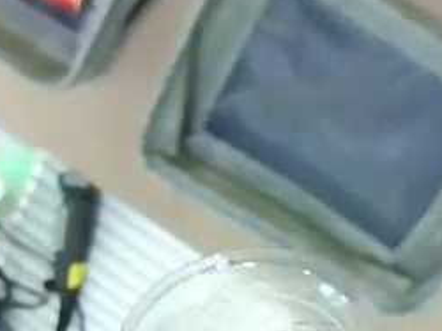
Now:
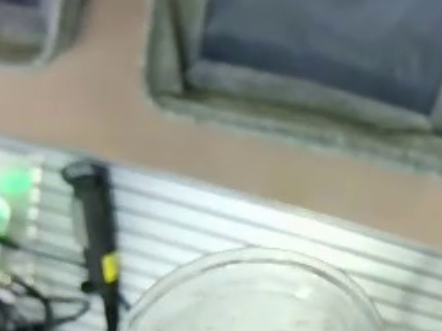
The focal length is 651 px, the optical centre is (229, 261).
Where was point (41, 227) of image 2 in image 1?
[27, 216]
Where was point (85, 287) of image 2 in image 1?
[48, 285]
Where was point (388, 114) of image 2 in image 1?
[355, 237]
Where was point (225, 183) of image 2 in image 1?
[192, 245]
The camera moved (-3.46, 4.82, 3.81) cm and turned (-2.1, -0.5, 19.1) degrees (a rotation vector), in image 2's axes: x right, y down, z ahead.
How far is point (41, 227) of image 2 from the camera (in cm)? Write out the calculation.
In image 1: (27, 216)
Lens distortion: too large to triangulate
Depth by eye ~ 83.3 cm
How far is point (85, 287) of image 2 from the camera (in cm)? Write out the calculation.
In image 1: (48, 285)
Lens distortion: too large to triangulate
Depth by eye ~ 85.7 cm
